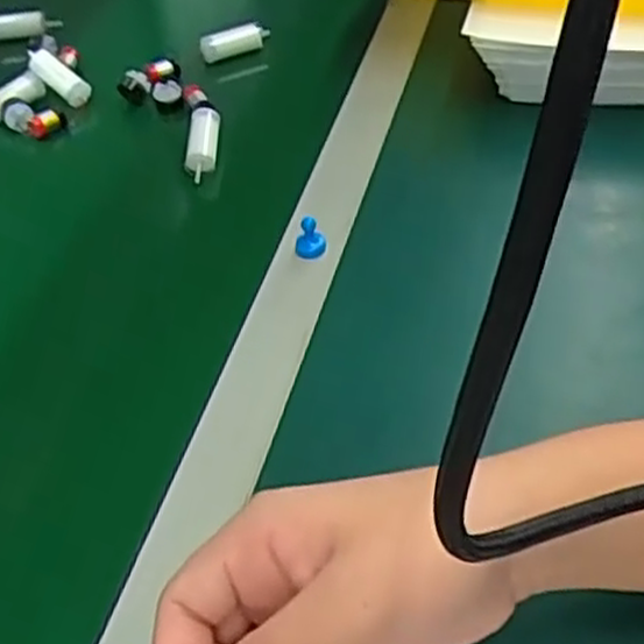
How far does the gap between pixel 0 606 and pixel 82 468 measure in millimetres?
147

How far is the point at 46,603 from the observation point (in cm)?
83.8

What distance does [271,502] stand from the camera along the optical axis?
0.304 meters

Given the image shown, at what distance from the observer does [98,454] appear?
0.840 metres

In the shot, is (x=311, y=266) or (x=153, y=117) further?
(x=153, y=117)

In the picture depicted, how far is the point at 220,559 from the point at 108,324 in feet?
1.795

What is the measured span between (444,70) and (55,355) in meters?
0.462

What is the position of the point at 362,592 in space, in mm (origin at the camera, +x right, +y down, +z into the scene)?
(12, 81, 264)

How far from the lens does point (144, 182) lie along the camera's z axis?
726 millimetres

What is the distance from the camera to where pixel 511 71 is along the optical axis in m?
0.603

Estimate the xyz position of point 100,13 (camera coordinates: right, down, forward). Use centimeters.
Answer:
(-29.2, -40.8, 114.0)

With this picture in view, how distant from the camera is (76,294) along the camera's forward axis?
0.813 meters

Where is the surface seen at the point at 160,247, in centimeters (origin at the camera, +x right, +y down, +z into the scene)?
(-14.2, -6.6, 76.5)

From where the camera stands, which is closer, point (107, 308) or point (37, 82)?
point (37, 82)

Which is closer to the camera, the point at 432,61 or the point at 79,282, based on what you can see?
the point at 432,61

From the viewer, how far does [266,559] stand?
0.293 meters

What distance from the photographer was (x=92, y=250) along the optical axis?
79.2cm

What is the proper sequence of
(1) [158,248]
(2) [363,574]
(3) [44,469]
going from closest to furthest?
(2) [363,574] < (1) [158,248] < (3) [44,469]

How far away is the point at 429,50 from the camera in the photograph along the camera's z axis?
0.614 meters

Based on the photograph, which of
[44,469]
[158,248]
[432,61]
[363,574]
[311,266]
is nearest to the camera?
[363,574]

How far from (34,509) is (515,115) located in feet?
1.884

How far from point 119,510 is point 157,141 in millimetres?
361
